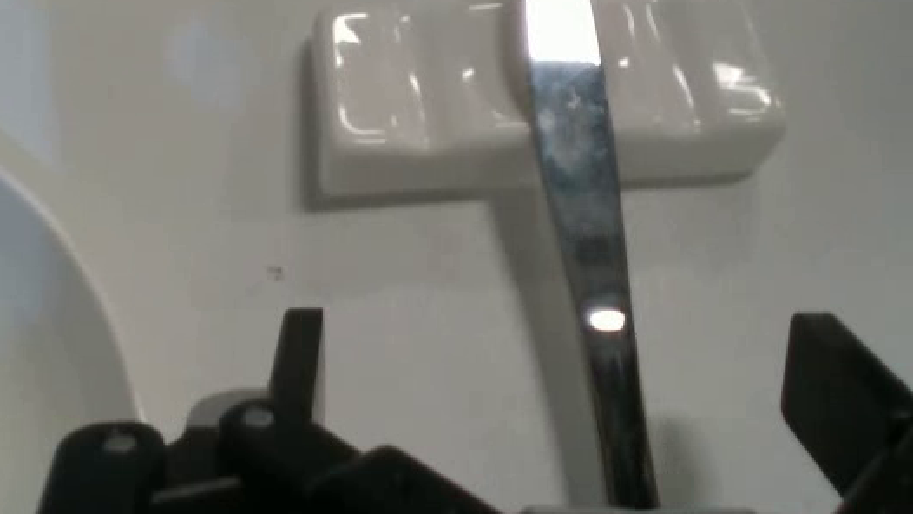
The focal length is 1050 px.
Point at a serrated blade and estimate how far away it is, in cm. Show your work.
Location: (575, 146)
Opposite edges: (542, 178), (617, 167)
Size in the image = √((617 − 542)² + (178 − 167)²) = 76 px
Real size ≈ 1.5 cm
Depth = focal length × real size ÷ size in the image = 1050 × 1.5 ÷ 76 = 20.7 cm
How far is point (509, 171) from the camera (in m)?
0.223
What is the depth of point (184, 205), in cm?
22.4
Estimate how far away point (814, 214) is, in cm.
23.4
